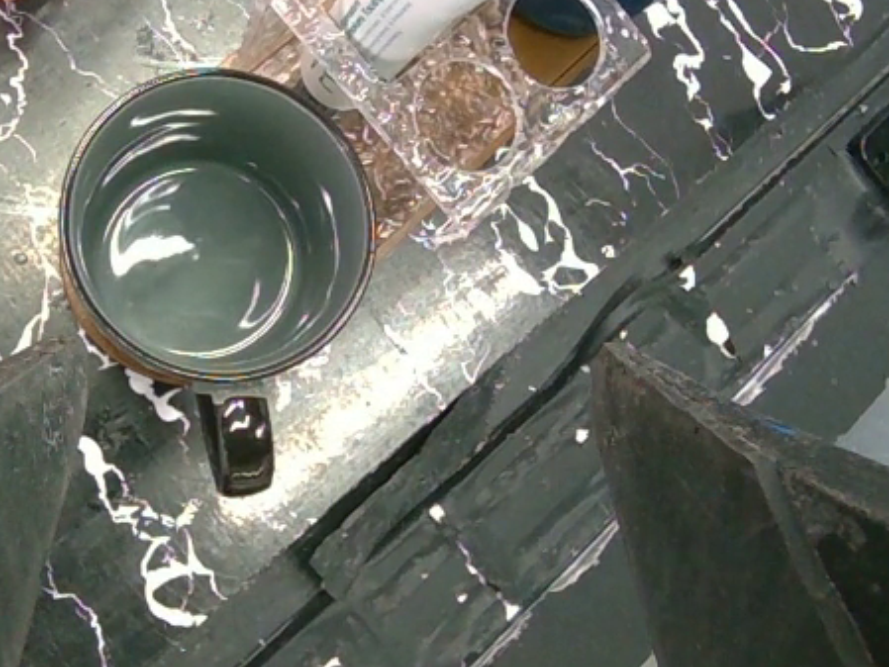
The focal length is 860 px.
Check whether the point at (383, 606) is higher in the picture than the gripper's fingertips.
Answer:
no
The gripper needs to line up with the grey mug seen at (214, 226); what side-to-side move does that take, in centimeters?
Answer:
4.8 left
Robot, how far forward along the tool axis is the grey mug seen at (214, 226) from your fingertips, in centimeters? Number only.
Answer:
13.4
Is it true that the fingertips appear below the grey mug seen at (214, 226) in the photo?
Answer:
yes
